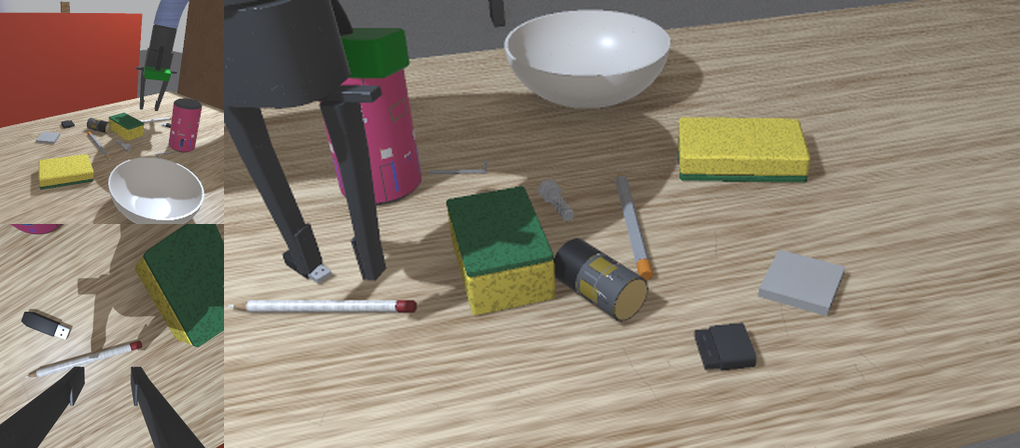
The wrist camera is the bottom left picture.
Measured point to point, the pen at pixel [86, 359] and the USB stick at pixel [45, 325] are 5.2 centimetres apart.
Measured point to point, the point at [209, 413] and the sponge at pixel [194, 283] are 16.8 centimetres apart.
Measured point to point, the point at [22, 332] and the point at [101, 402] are 11.4 centimetres apart.
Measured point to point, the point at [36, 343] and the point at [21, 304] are 4.0 centimetres apart.
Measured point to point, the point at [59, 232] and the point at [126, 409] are 19.8 centimetres apart.
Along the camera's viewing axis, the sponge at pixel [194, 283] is 11.1 centimetres out.
